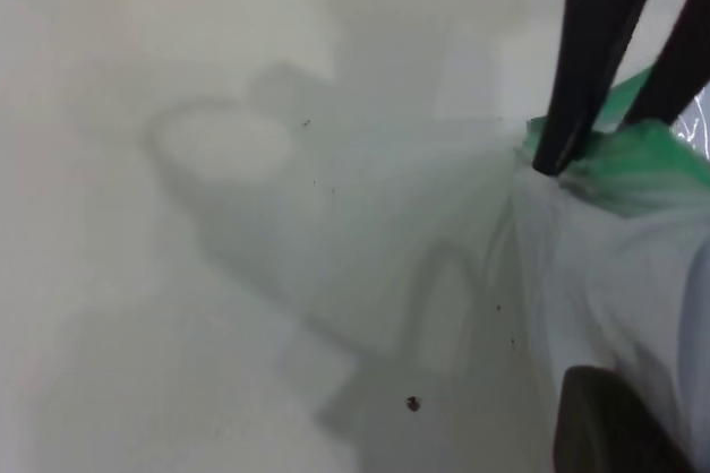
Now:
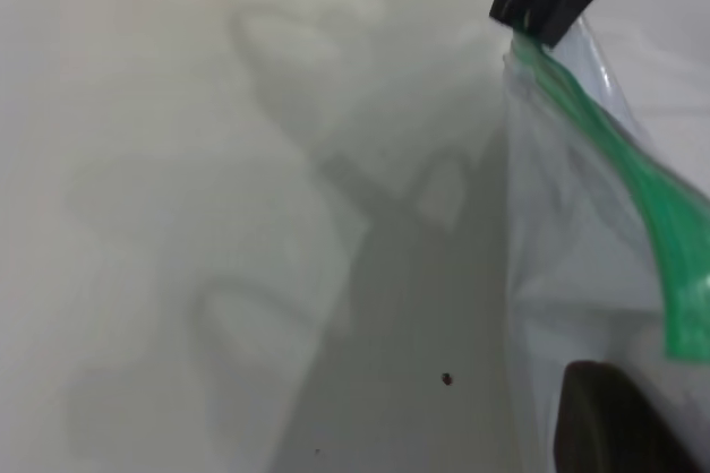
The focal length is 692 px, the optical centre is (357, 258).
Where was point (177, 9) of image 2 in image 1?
[29, 5]
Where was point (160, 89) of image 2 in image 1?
[20, 117]
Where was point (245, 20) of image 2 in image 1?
[115, 2]
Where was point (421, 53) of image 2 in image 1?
[340, 0]
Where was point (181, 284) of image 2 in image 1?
[77, 368]
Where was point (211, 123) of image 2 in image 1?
[89, 149]
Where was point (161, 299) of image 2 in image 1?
[55, 393]
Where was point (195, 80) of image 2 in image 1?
[62, 96]
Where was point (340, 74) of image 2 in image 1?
[242, 48]
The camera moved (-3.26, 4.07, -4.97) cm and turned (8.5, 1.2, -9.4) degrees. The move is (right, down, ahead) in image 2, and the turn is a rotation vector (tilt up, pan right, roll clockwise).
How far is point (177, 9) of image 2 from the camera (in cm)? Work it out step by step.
Same point in image 1: (29, 5)
Lens distortion: small
Corrected for the turn = (29, 5) rotated by (-8.5, -1.2, 9.4) degrees = (63, 65)
Shift in x = 63 - 177 = -114 px
Pixels from centre = 63 - 357 = -294 px
Depth = (focal length * move right - pixels from centre * move ahead) / shift = (692 * (-3.26) - (-294) * (-4.97)) / (-114) = (-2255.92 - 1461.18) / (-114) = -3717.1 / (-114) = 32.6 cm
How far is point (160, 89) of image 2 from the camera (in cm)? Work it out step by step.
Same point in image 1: (20, 117)
Lens distortion: small
Corrected for the turn = (20, 117) rotated by (-8.5, -1.2, 9.4) degrees = (29, 167)
Shift in x = 29 - 160 = -131 px
Pixels from centre = 29 - 357 = -328 px
Depth = (focal length * move right - pixels from centre * move ahead) / shift = (692 * (-3.26) - (-328) * (-4.97)) / (-131) = (-2255.92 - 1630.16) / (-131) = -3886.08 / (-131) = 29.7 cm
